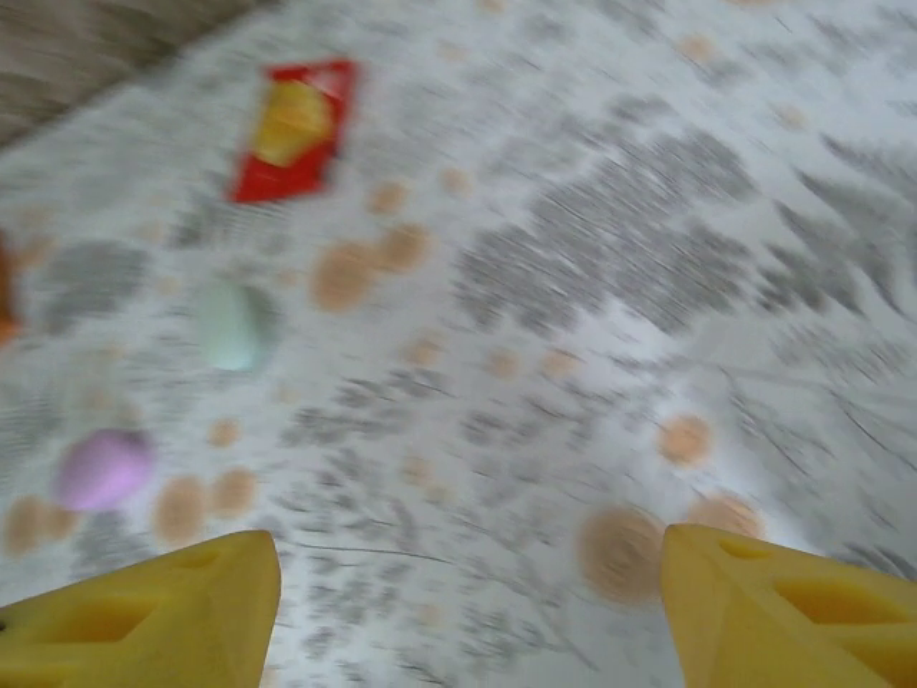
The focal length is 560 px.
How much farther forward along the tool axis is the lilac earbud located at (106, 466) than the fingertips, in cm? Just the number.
20.5
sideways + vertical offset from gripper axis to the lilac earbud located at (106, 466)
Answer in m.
0.216 to the left, 0.138 down
